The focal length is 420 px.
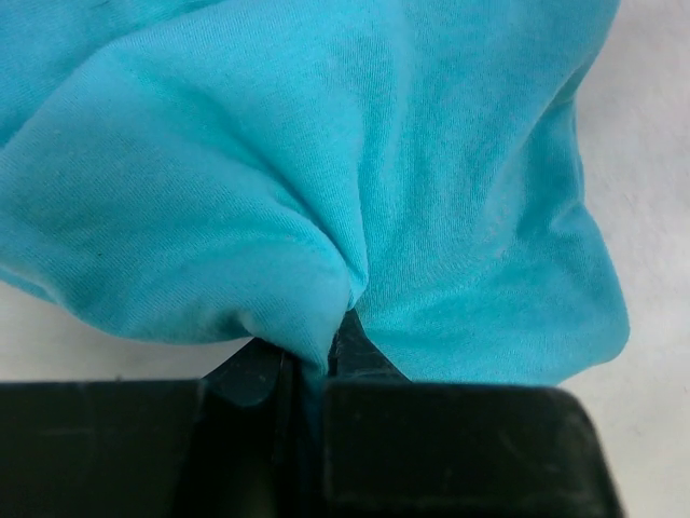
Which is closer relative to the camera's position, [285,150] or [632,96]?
[285,150]

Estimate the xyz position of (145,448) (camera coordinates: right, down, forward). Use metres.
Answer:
(-0.014, 0.014, 0.032)

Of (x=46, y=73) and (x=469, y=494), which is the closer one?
(x=469, y=494)

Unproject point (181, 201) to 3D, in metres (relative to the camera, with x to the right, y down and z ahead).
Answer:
(-0.036, -0.015, 0.099)

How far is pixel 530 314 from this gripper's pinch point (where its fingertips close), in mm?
79

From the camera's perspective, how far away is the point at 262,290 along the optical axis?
0.311 ft

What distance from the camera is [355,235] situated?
0.407ft

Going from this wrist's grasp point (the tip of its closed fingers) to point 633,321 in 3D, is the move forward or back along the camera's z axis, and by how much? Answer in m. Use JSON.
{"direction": "forward", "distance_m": 0.059}

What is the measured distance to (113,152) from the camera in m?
0.10

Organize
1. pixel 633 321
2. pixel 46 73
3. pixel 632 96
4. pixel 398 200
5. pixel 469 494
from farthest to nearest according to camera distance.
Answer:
pixel 633 321
pixel 632 96
pixel 398 200
pixel 46 73
pixel 469 494

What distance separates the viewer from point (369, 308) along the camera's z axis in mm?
143

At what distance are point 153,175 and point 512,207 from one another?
12.0cm

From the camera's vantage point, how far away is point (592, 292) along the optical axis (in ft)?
0.53

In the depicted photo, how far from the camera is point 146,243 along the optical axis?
3.92 inches

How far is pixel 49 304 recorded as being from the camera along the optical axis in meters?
0.13

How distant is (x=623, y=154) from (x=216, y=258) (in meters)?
0.18

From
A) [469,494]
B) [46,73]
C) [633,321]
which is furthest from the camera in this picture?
[633,321]

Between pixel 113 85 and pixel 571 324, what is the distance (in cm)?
16.9

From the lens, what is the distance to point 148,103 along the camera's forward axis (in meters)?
0.10

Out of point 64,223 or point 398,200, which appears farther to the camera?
point 398,200

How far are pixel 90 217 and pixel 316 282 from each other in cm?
5.4

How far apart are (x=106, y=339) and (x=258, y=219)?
0.240 ft

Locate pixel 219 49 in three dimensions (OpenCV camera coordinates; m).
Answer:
(-0.029, -0.054, 0.105)

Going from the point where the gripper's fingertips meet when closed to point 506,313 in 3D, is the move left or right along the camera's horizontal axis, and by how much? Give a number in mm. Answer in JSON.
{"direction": "right", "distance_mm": 69}

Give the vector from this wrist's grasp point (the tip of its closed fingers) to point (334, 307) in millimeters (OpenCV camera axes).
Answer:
(5, -6, -44)

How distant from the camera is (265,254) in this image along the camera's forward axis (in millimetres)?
102

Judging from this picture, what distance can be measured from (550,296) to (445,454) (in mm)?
148
